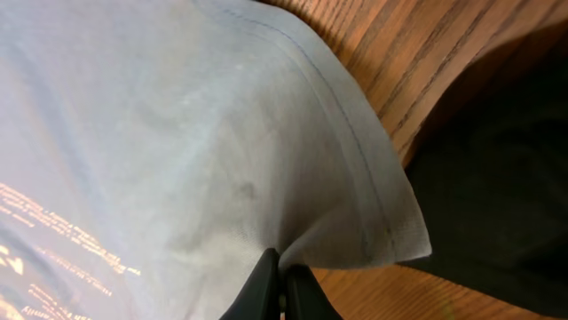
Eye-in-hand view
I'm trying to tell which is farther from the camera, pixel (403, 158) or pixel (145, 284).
Pixel (145, 284).
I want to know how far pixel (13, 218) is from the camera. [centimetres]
About 26.7 centimeters.
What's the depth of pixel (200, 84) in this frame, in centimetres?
About 15.2 centimeters.
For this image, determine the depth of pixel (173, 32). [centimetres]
About 14.1 centimeters.
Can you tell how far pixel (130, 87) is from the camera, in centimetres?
About 16.5 centimeters.
